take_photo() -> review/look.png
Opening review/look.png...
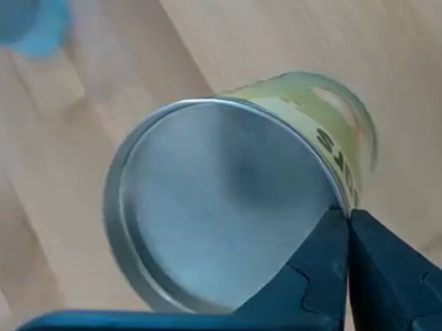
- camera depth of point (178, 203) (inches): 5
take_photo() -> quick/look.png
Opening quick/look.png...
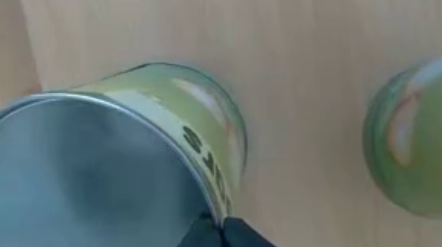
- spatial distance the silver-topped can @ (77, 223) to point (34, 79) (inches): 6
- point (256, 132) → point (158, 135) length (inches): 4
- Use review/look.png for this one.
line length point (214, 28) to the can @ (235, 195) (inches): 8
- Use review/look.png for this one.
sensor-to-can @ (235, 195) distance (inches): 5
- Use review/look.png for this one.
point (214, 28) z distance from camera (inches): 12
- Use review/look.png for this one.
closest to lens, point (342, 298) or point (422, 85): point (342, 298)
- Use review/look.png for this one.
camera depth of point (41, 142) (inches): 15
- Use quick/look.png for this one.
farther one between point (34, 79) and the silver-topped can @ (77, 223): point (34, 79)
